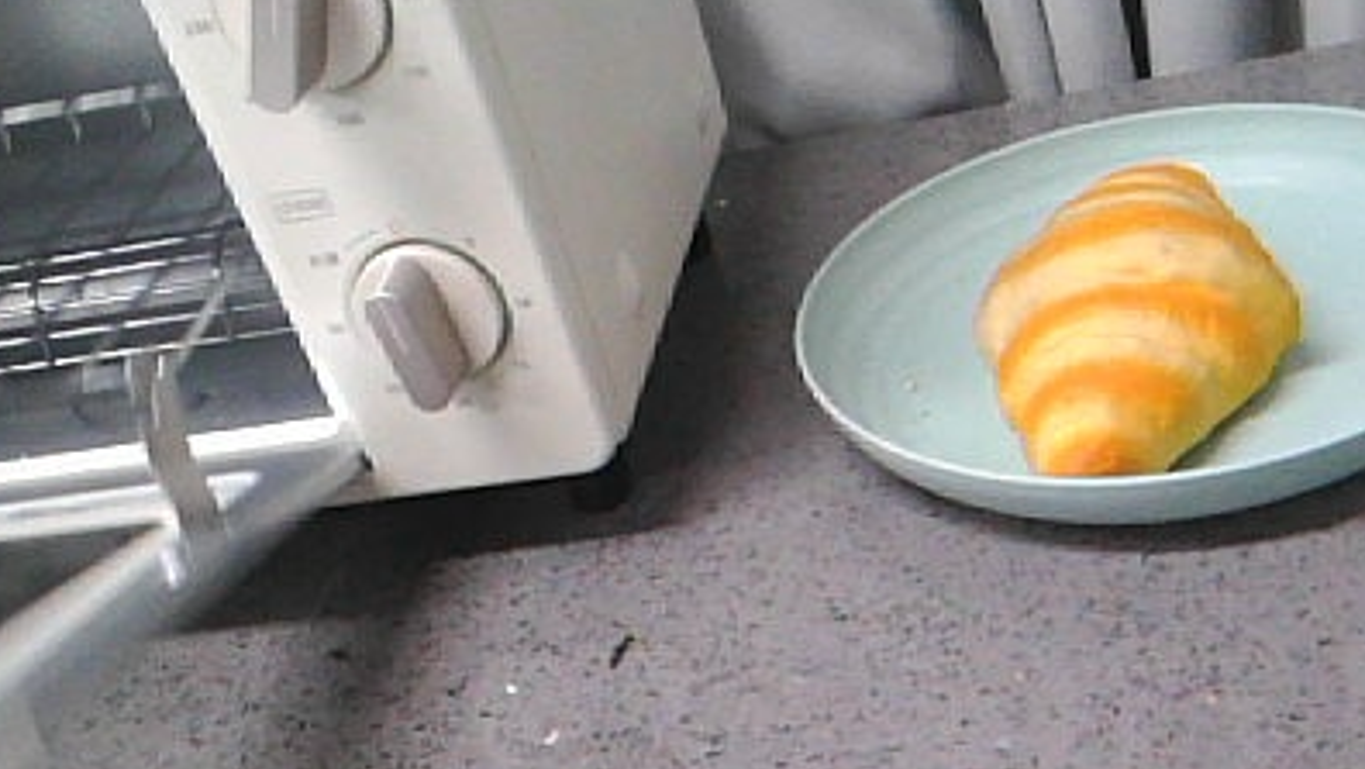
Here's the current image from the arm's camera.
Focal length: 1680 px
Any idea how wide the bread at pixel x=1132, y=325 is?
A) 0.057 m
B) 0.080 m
B)
